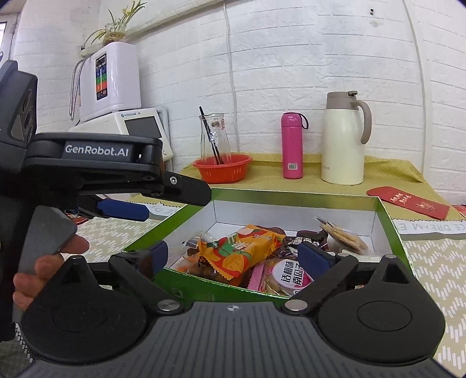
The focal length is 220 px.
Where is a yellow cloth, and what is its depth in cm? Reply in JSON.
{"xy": [397, 174], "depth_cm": 54.8}
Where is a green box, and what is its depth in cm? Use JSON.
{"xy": [232, 209], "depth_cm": 37.6}
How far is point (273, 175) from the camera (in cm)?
69.1
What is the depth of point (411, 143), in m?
0.528
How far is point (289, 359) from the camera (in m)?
0.036
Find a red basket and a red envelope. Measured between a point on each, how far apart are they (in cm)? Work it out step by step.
Red basket: at (232, 172), depth ≈ 62.5 cm
Red envelope: at (400, 198), depth ≈ 40.3 cm
Difference across the image ≈ 40.4 cm
Depth difference = 62.5 - 40.3 = 22.2 cm
Total distance = sqrt(difference across the image^2 + depth difference^2) = sqrt(40.4^2 + 22.2^2) = 46.1 cm
